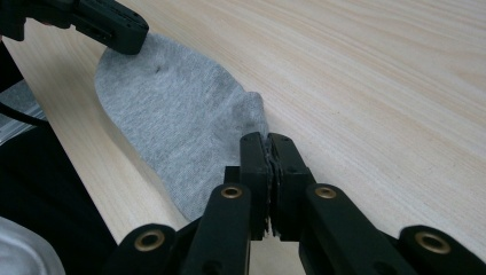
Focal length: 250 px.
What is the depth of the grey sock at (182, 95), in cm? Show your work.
Real size ≈ 8.4 cm
Edges: (138, 151), (211, 60)
Apparent size = √((211 - 138)² + (151 - 60)²) = 117 px
Distance = focal length · real size / apparent size = 250 · 8.4 / 117 = 17.9 cm
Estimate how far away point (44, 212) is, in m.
0.252
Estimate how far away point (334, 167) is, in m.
0.154
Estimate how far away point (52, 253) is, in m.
0.201
